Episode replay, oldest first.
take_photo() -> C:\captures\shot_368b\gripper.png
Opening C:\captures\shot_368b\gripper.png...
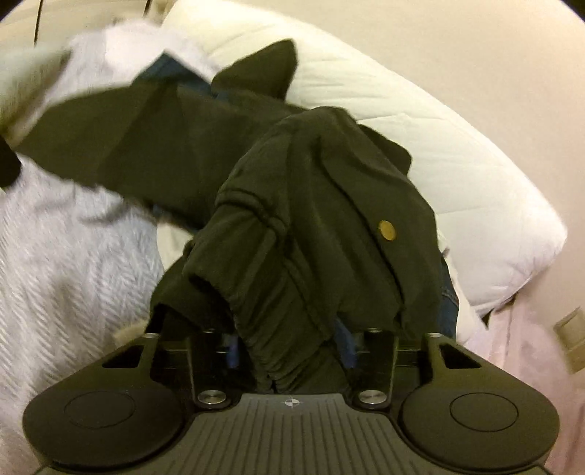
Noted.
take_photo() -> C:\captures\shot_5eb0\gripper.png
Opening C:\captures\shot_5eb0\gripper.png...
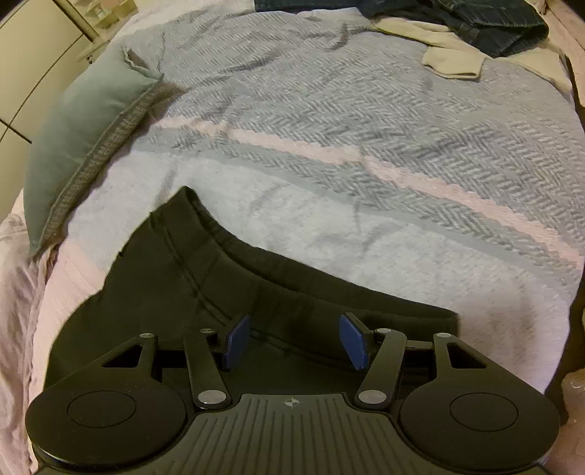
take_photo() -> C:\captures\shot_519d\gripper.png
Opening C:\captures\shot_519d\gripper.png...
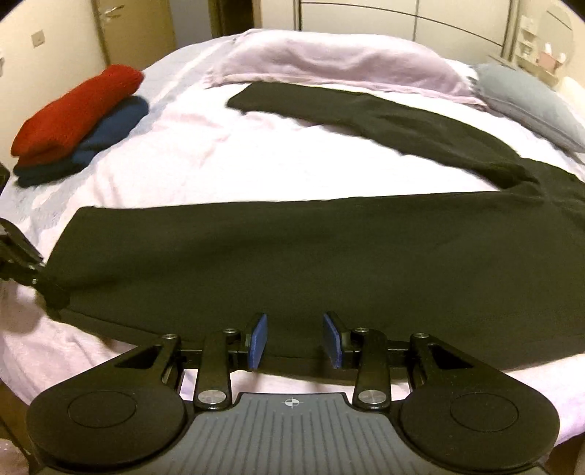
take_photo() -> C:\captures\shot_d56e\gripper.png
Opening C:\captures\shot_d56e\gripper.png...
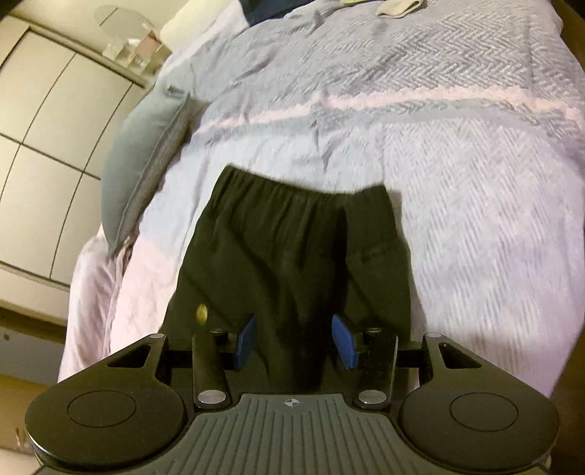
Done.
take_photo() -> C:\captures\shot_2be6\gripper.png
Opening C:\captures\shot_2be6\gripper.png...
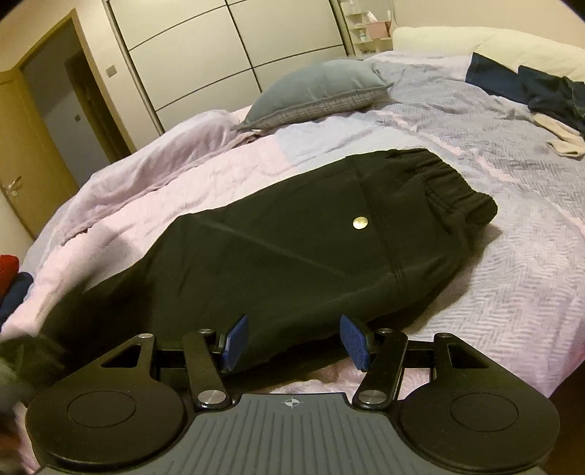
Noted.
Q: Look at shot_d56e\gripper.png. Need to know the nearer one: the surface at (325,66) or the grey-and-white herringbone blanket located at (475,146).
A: grey-and-white herringbone blanket located at (475,146)
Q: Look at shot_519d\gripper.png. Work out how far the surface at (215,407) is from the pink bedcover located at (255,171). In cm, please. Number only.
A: 31.1
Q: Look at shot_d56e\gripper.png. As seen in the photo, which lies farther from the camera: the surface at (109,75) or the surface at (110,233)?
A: surface at (109,75)
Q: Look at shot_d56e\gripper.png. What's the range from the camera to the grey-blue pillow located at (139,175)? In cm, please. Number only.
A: 47.6
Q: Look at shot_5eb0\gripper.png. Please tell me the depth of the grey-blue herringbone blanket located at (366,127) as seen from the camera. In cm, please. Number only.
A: 24.8
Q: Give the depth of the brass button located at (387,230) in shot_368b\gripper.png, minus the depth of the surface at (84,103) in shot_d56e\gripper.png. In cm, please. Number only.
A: -97.2
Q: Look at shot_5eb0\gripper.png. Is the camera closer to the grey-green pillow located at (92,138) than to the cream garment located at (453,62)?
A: no
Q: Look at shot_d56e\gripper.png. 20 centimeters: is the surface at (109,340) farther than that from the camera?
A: yes
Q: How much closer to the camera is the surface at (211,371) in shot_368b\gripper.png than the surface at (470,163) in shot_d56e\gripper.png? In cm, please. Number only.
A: 9.6
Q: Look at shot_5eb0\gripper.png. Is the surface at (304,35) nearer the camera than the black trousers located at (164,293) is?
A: no
